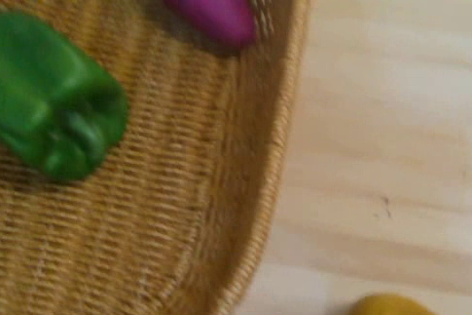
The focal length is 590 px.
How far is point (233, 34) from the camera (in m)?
0.344
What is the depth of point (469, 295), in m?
0.330
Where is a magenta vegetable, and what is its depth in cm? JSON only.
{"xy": [218, 17], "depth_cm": 33.9}
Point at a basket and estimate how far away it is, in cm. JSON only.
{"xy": [138, 294], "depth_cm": 32.3}
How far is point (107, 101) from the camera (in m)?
0.312
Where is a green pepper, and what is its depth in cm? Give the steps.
Location: (55, 98)
Edge pixels: (2, 142), (79, 49)
Size in pixels = sqrt((79 - 2)**2 + (142 - 49)**2) = 121 px
True size ~ 5.9 cm
Distance = focal length * true size / size in pixels = 590 * 5.9 / 121 = 28.8 cm
